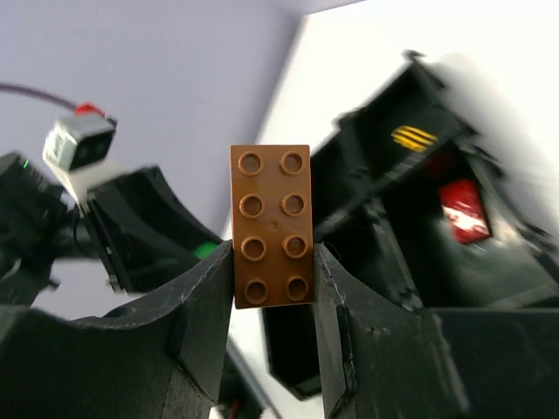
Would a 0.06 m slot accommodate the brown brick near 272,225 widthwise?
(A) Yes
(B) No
A
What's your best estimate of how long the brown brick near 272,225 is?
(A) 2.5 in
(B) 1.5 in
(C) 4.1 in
A
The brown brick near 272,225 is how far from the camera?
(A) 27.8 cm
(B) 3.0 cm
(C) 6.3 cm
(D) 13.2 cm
D
